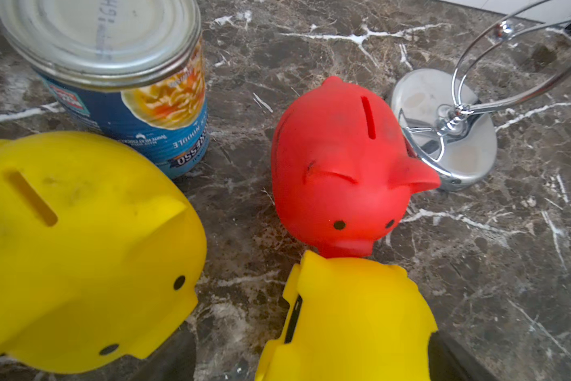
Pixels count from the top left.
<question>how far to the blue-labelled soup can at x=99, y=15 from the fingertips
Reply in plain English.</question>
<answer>16.9 centimetres away.</answer>
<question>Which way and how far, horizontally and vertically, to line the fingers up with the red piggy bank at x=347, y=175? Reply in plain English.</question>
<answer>You'd go 2.0 centimetres to the right and 3.0 centimetres up.</answer>
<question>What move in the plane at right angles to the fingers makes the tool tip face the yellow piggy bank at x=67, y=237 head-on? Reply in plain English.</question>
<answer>Go 9.5 centimetres to the left and 2.6 centimetres up.</answer>
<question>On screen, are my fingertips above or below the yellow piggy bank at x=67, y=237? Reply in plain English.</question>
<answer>In the frame, the fingertips are below the yellow piggy bank at x=67, y=237.</answer>
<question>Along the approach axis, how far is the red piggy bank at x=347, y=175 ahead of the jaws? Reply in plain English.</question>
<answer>I'd say 7.2 centimetres.</answer>
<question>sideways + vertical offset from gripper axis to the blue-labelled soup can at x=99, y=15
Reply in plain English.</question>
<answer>Aligning the claw with the blue-labelled soup can at x=99, y=15 in the gripper frame takes 10.1 centimetres to the left and 10.1 centimetres up.</answer>
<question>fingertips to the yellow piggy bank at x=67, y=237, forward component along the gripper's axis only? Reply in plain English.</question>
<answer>2.5 centimetres from the fingertips.</answer>
